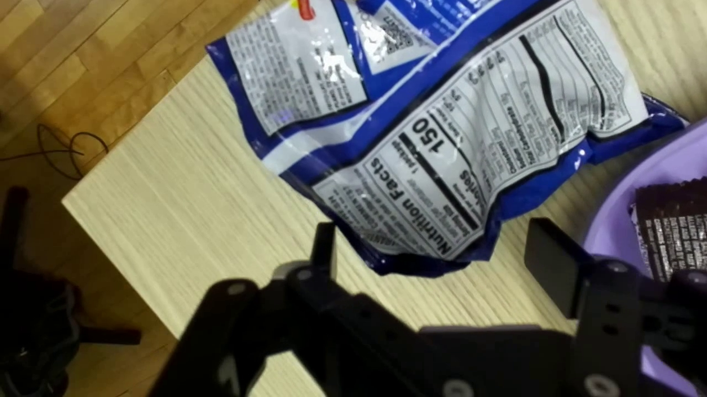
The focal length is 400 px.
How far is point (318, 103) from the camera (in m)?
0.13
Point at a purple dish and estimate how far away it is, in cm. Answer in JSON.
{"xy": [676, 164], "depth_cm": 17.1}
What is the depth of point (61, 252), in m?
1.14
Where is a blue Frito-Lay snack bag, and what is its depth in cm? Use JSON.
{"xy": [438, 160], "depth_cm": 13.0}
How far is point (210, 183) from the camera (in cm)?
21.5
